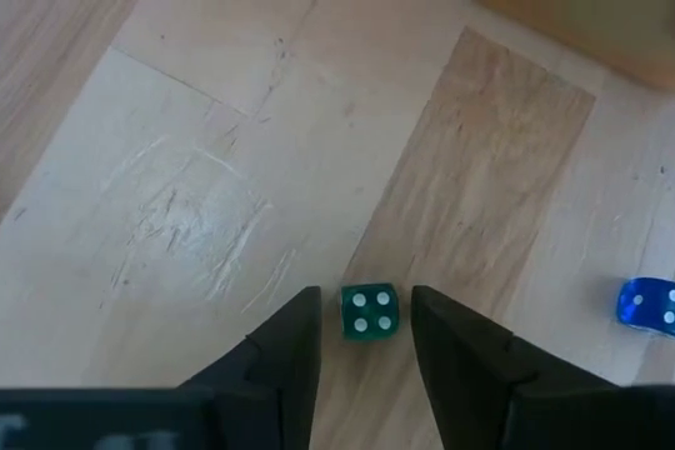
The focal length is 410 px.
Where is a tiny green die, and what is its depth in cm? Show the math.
Pixel: (369, 299)
Endpoints: (341, 312), (398, 312)
Span in pixels = 398 - 341 = 57 px
True span ~ 1.4 cm
Depth = focal length * true span / span in pixels = 410 * 1.4 / 57 = 10.1 cm
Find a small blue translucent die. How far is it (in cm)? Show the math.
Pixel: (660, 305)
Endpoints: (655, 331), (668, 280)
Span in pixels = sqrt((668 - 655)**2 + (331 - 280)**2) = 53 px
True span ~ 1.4 cm
Depth = focal length * true span / span in pixels = 410 * 1.4 / 53 = 10.8 cm
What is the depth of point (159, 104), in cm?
11.2
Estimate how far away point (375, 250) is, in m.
0.113
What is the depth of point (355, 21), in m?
0.119
